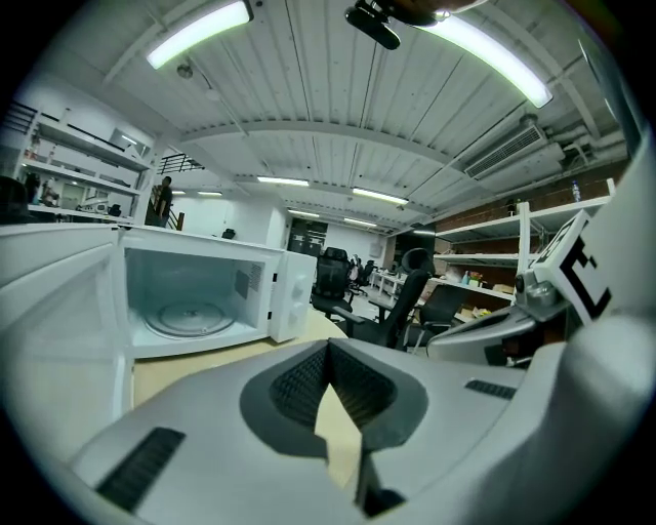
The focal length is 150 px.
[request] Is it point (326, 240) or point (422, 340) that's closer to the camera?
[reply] point (422, 340)
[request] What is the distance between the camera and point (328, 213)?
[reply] 5.01 m
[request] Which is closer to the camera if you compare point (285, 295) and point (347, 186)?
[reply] point (285, 295)
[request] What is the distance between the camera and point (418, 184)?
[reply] 2.77 m
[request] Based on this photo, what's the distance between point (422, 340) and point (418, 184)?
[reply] 3.04 m
